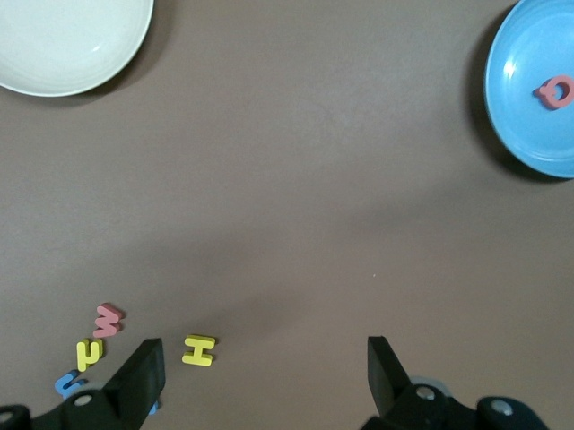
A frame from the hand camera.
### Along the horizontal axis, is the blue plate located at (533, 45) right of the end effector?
Yes.

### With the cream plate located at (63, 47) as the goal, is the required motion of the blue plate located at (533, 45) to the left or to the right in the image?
Left.

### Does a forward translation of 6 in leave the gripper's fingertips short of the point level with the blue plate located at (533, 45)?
Yes.

